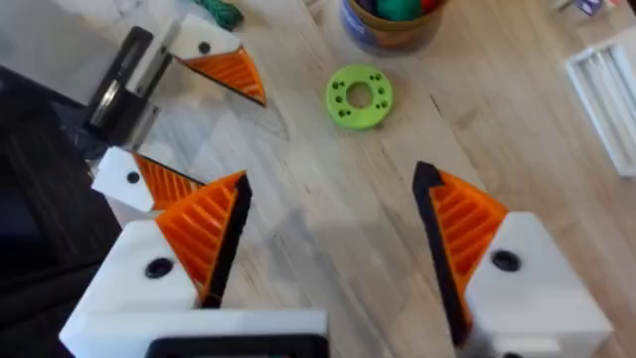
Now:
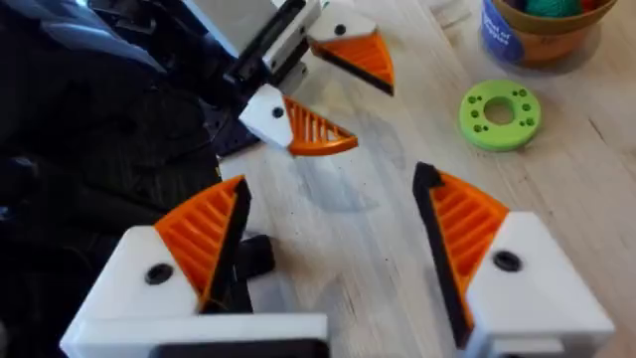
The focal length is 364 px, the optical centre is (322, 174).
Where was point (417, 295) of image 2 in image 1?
[304, 262]
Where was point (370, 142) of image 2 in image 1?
[247, 130]
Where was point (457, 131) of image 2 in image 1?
[325, 114]
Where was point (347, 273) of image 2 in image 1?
[244, 255]
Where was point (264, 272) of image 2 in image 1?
hidden
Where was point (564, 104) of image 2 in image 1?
[411, 83]
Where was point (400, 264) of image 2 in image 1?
[288, 239]
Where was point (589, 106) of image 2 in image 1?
[430, 84]
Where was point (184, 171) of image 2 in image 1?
[46, 123]
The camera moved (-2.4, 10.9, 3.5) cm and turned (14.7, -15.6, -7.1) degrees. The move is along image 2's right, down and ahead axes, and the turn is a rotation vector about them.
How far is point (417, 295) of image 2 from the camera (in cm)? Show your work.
In image 1: (304, 262)
Lens distortion: small
With the camera's turn undone = (304, 262) rotated by (-14.7, 15.6, 7.1) degrees = (390, 377)
Shift in y = 377 - 295 = 82 px
Pixels from centre = 377 - 174 = 203 px
Depth = (focal length * move down - pixels from centre * move ahead) / shift = (364 * 10.9 - 203 * 3.5) / 82 = (3967.6 - 710.5) / 82 = 3257.1 / 82 = 39.7 cm
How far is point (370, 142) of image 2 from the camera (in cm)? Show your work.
In image 1: (247, 130)
Lens distortion: small
With the camera's turn undone = (247, 130) rotated by (-14.7, 15.6, 7.1) degrees = (348, 222)
Shift in y = 222 - 142 = 80 px
Pixels from centre = 222 - 174 = 48 px
Depth = (focal length * move down - pixels from centre * move ahead) / shift = (364 * 10.9 - 48 * 3.5) / 80 = (3967.6 - 168) / 80 = 3799.6 / 80 = 47.5 cm
